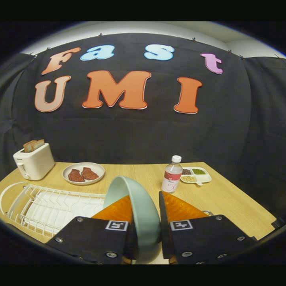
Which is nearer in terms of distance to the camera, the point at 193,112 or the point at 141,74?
the point at 141,74

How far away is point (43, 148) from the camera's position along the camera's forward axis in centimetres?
47.6

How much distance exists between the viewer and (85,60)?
0.537 metres

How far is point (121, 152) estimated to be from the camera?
72.3 cm

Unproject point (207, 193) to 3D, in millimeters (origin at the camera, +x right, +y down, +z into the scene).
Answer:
(266, 236, 447)

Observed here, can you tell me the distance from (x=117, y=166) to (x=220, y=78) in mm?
888

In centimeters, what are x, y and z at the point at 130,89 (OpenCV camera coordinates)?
(-6.5, -31.6, 62.2)

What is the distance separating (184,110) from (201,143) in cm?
26.0

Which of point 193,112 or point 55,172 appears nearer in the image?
point 55,172

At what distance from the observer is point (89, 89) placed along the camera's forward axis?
1.965 ft

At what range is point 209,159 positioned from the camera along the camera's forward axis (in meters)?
0.791

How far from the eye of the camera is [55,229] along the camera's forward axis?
210 millimetres

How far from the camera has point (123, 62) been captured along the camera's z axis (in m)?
0.569

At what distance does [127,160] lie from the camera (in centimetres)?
74.2

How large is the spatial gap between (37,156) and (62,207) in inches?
11.10

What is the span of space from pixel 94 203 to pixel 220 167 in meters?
0.831

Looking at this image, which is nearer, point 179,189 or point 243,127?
point 179,189
